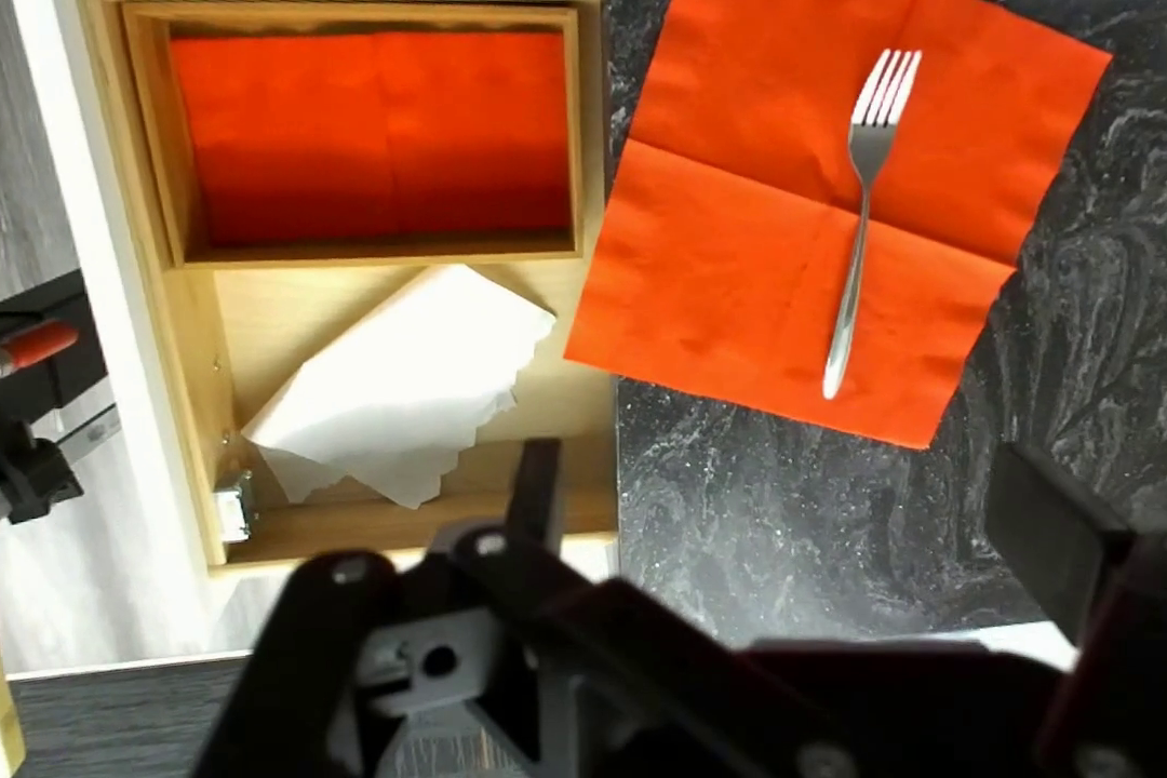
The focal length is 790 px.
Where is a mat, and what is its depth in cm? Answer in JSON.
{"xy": [712, 291], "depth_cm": 45.1}
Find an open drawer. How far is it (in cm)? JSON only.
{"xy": [387, 260], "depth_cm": 51.3}
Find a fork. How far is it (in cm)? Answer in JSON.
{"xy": [860, 242], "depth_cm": 44.7}
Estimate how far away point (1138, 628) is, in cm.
9.1
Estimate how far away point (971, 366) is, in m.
0.493
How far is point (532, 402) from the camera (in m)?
0.627
